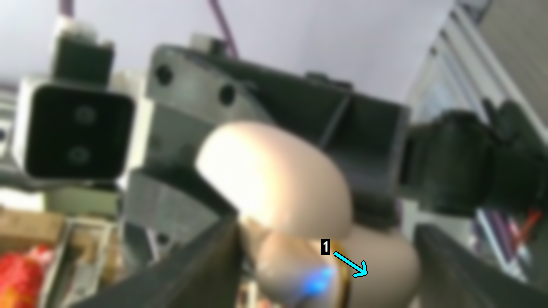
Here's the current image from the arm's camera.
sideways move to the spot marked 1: 0.9 cm right
